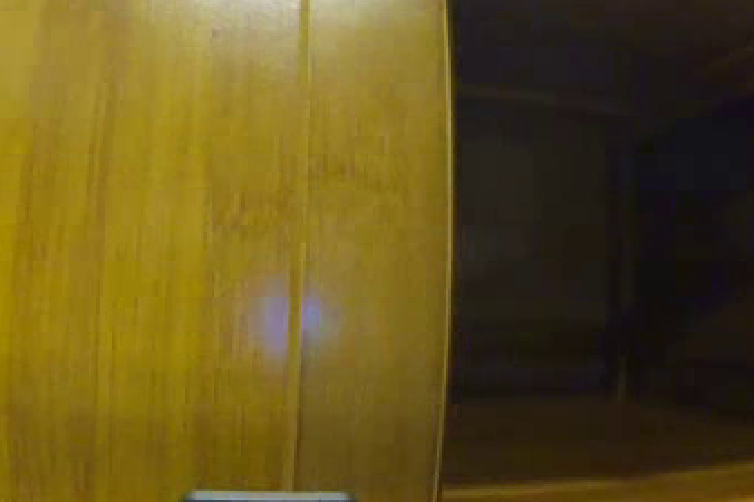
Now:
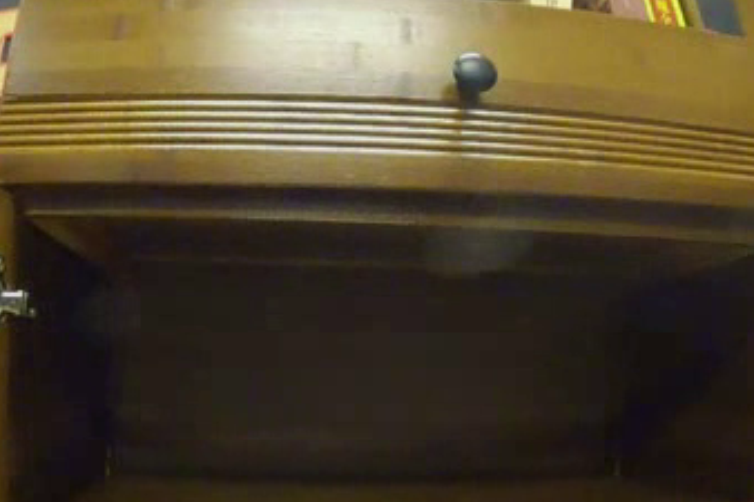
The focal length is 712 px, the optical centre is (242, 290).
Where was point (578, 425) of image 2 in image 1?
[570, 325]
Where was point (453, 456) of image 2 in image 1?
hidden
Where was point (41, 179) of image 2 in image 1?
out of view
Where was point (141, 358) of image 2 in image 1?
out of view
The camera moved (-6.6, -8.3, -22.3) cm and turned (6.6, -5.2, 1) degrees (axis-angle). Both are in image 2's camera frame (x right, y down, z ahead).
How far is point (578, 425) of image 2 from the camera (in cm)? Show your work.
In image 1: (570, 325)
Lens distortion: too large to triangulate
Estimated depth ≈ 69.6 cm
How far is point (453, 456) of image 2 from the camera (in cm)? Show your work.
In image 1: hidden, so can't triangulate
Estimated depth ≈ 69.5 cm
